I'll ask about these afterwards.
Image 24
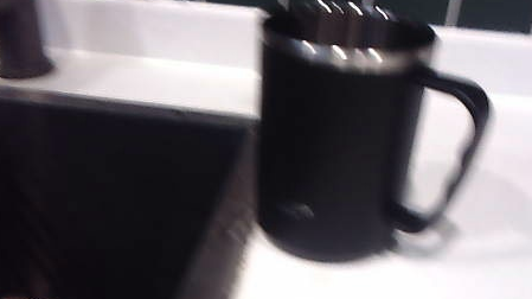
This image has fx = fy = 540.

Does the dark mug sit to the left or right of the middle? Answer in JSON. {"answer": "right"}
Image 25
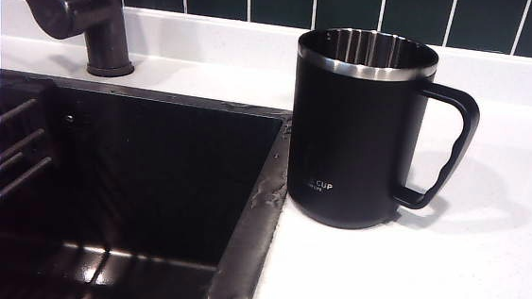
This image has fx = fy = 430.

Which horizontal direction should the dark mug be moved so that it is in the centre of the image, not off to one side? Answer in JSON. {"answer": "left"}
